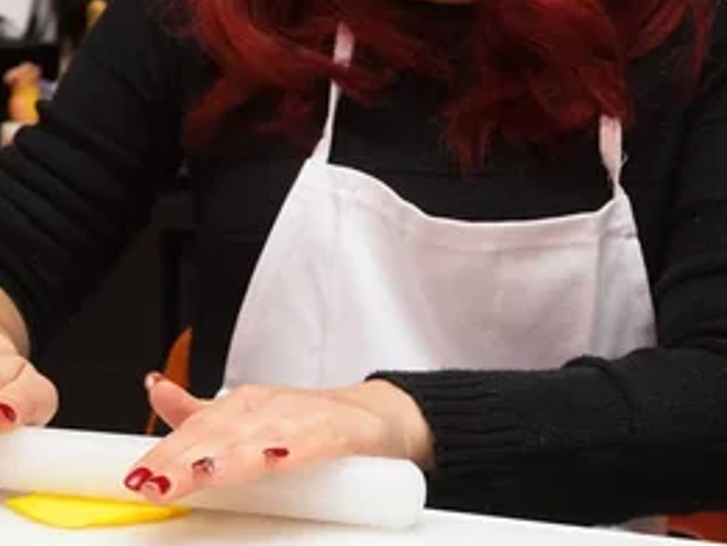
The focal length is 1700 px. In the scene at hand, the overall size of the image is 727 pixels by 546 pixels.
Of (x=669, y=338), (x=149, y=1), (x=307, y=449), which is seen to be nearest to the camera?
(x=307, y=449)

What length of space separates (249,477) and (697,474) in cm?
36

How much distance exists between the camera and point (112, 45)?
1.44 m

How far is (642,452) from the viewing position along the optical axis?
1077 millimetres

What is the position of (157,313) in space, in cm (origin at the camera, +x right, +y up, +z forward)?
(-31, -6, 252)

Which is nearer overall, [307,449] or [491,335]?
[307,449]

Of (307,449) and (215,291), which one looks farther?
(215,291)

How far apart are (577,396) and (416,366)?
227mm

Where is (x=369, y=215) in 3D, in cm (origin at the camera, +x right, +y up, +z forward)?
(0, 4, 129)

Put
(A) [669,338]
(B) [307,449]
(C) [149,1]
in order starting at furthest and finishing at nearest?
(C) [149,1], (A) [669,338], (B) [307,449]

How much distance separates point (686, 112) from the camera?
4.25 feet

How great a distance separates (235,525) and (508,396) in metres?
0.22

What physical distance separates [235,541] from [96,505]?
0.30 ft

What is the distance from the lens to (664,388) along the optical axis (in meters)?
1.10

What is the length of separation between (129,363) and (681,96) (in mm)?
1414

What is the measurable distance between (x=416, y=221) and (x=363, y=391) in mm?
300

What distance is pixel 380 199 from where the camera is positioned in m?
1.29

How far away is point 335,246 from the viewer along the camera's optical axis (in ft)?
4.25

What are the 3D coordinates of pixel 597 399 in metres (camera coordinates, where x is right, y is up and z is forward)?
(0.15, -0.08, 1.08)

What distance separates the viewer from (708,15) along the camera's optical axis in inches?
51.0

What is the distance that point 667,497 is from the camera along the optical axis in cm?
110

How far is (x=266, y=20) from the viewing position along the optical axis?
4.47 ft

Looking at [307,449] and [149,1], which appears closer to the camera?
[307,449]
